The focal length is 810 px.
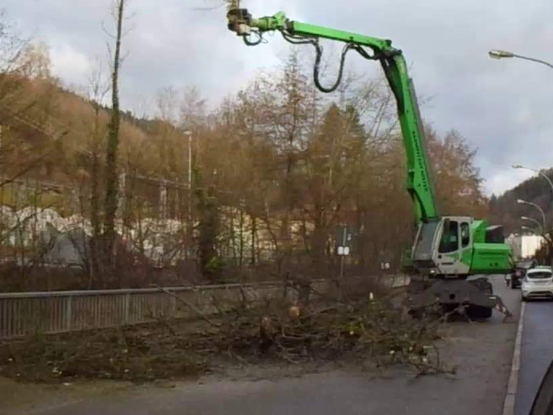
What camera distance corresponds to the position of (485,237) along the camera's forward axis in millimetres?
25952

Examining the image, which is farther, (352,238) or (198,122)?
(198,122)

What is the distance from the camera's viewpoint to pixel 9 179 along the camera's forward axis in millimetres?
18783

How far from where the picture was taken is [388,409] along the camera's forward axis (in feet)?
34.2

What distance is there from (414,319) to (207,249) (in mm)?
13127

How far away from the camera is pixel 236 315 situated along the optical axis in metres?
15.4

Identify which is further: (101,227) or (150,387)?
(101,227)

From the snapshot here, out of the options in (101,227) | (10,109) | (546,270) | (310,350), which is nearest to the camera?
(310,350)

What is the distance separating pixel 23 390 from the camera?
1183 cm

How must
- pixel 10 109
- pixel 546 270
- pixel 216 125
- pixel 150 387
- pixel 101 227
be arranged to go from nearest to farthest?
pixel 150 387, pixel 10 109, pixel 101 227, pixel 546 270, pixel 216 125

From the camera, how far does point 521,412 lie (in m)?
9.86

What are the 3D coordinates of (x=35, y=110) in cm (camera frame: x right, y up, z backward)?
(-558, 224, -1908)

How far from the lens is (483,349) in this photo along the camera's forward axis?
1706 centimetres

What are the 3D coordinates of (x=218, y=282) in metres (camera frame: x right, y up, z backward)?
(-1.95, -2.52, -27.17)

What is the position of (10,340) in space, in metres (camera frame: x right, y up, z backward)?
(-4.48, -2.23, -13.84)

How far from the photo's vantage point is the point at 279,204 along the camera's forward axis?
41.3m

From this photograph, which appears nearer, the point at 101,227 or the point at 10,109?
the point at 10,109

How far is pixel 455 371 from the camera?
13.3m

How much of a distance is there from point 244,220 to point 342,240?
9.49 m

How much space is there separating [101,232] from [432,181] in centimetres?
997

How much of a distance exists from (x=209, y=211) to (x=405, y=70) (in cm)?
989

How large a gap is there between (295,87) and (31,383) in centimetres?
3245

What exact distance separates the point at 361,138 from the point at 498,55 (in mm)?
17816
